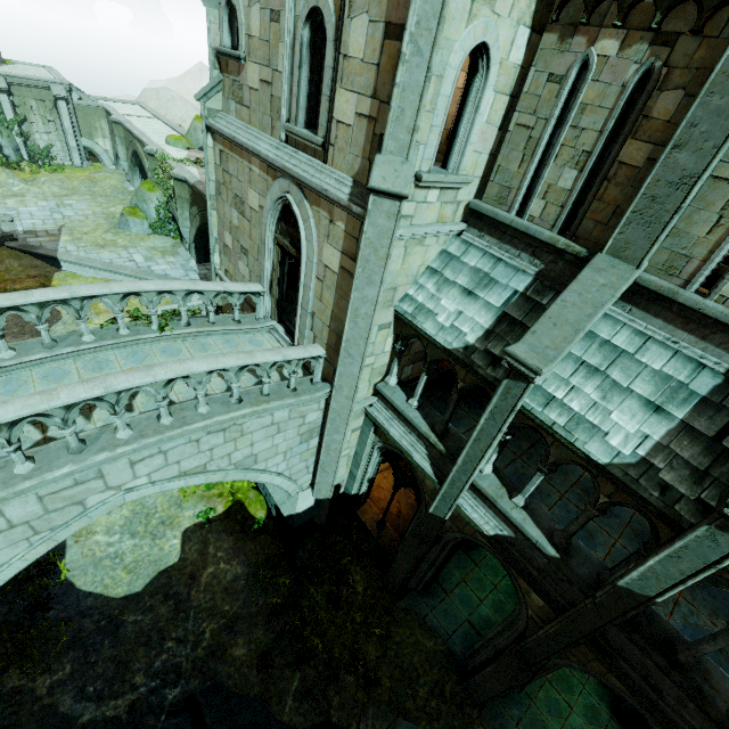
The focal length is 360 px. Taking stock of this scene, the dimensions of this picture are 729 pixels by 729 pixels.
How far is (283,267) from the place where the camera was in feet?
32.0

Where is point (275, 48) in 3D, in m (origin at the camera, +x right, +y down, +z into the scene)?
(-1.86, -6.56, 7.57)

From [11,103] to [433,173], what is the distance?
38.6m

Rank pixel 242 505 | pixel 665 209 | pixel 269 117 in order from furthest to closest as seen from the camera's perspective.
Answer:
pixel 242 505 → pixel 269 117 → pixel 665 209

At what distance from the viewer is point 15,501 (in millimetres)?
5645

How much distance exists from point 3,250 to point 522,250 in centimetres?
2705

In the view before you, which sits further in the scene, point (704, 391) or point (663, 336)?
point (663, 336)

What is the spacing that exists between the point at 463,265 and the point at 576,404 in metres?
3.58

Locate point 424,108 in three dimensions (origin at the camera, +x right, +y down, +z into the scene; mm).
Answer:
(943, -4034, 5750)

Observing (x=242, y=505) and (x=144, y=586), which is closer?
(x=144, y=586)

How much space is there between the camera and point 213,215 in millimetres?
11883

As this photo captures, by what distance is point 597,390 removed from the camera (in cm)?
599

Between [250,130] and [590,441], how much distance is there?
1010 cm

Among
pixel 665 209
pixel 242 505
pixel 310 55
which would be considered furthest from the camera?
pixel 242 505

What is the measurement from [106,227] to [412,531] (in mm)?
27370

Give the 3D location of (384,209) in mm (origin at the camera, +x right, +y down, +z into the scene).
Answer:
(334, -2606, 6109)

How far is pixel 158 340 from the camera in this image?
29.1 ft

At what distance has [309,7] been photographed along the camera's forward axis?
259 inches

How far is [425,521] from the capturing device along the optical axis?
31.2 ft

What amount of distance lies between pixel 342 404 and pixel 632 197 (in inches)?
267

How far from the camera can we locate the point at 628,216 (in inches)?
221

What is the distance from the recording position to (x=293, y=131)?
772 centimetres

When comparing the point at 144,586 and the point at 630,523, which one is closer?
the point at 630,523
